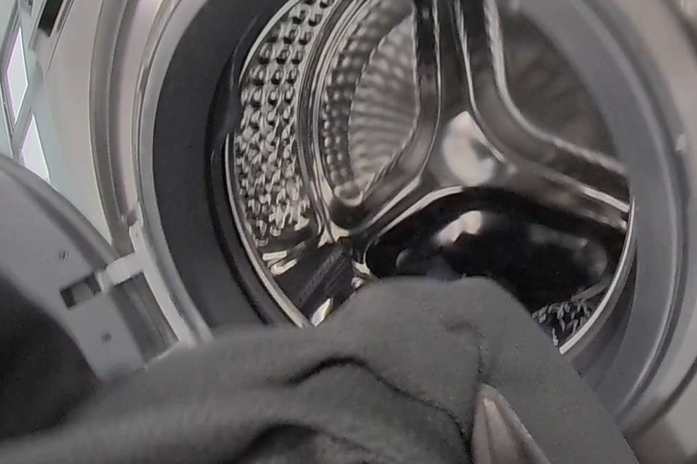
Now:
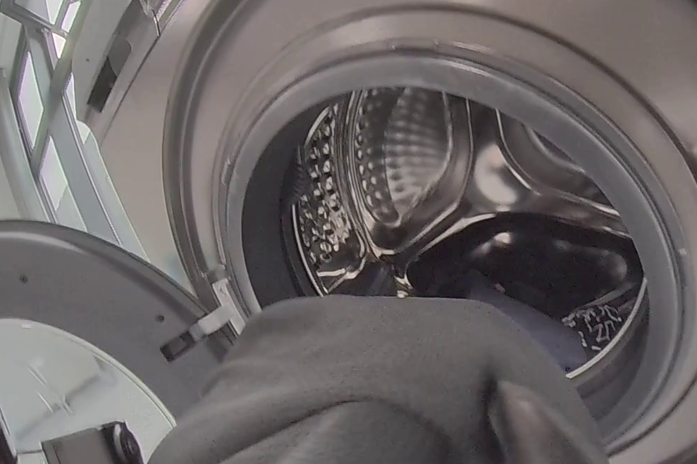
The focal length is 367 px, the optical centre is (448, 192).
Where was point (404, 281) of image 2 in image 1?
[362, 268]
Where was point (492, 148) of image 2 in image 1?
[462, 116]
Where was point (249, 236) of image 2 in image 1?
[162, 158]
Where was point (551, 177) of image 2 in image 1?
[526, 147]
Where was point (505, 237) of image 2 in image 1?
[474, 218]
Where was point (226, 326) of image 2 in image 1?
[137, 277]
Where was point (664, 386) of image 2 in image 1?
[659, 362]
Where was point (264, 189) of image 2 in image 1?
[185, 102]
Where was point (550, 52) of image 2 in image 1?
out of view
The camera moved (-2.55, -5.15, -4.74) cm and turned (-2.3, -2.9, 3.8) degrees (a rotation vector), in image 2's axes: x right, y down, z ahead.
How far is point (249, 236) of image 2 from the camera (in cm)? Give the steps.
In image 1: (162, 158)
Lens distortion: too large to triangulate
Estimated depth ≈ 25.6 cm
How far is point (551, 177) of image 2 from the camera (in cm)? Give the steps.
In image 1: (526, 147)
Lens distortion: small
Without the rotation = (526, 147) rotated by (2.3, 2.9, -3.8) degrees = (542, 126)
Parallax in y = 126 - 177 = -51 px
Pixels from centre = 126 - 192 = -66 px
Depth = (focal length * move down - pixels from centre * move ahead) / parallax = (367 * (-5.15) - (-66) * (-4.74)) / (-51) = (-1890.05 - 312.84) / (-51) = -2202.89 / (-51) = 43.2 cm
